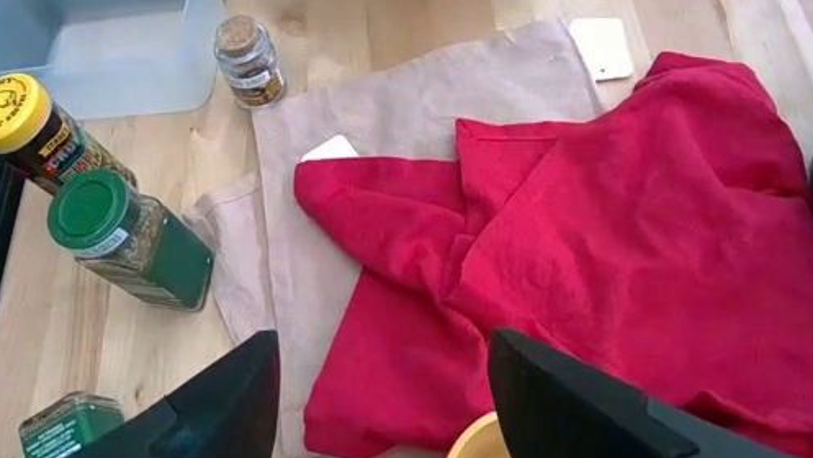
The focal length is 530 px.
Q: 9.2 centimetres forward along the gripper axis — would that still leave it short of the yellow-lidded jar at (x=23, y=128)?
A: Yes.
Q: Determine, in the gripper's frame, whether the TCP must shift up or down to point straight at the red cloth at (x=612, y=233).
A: Down.
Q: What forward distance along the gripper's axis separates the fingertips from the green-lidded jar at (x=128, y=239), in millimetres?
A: 159 millimetres.
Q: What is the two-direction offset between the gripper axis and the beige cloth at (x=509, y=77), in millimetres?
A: 110 millimetres to the right / 49 millimetres up.
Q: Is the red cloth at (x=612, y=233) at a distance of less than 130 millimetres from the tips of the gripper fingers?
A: No.
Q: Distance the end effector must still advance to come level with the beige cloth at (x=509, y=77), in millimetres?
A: 290 millimetres.
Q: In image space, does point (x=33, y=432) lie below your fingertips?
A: Yes.
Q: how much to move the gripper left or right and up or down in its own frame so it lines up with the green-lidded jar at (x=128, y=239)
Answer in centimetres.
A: 11.4 centimetres to the left / 2.6 centimetres down.
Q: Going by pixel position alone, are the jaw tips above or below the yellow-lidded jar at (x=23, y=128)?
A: Below.
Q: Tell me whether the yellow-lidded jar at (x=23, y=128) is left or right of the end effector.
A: Left.
